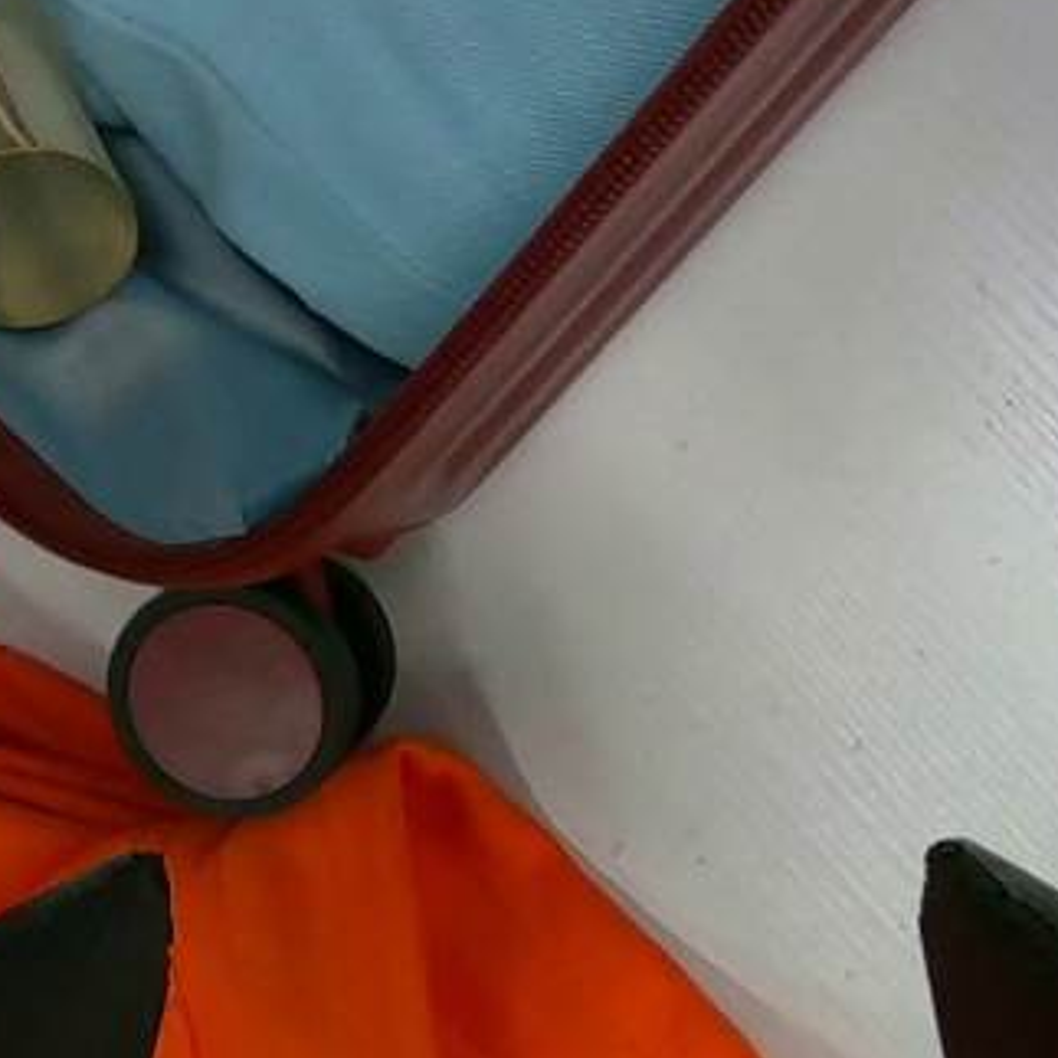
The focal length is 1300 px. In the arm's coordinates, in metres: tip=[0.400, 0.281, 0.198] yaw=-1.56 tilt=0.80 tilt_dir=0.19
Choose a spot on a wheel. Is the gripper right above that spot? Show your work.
Wheel: at (230, 699)
Going straight down, the gripper lands at: (697, 727)
Offset right in the picture ≈ -0.097 m
Offset up in the picture ≈ 0.011 m
Picture right, in the arm's axes = (cos(yaw), sin(yaw)) = (cos(-1.56), sin(-1.56)) = (0.011, -1.000)
Picture up, in the arm's axes = (-sin(yaw), cos(yaw)) = (1.000, 0.011)
Move = offset right × picture right + offset up × picture up = -0.097 × (0.011, -1.000) + 0.011 × (1.000, 0.011) = (0.010, 0.097) m
Goal = tip + move = (0.400, 0.281) + (0.010, 0.097) = (0.410, 0.378) m
Length of the move = √(0.010² + 0.097²) = 0.098 m
Lined up (within 0.02 m)? 0.098 ≥ 0.02, so no
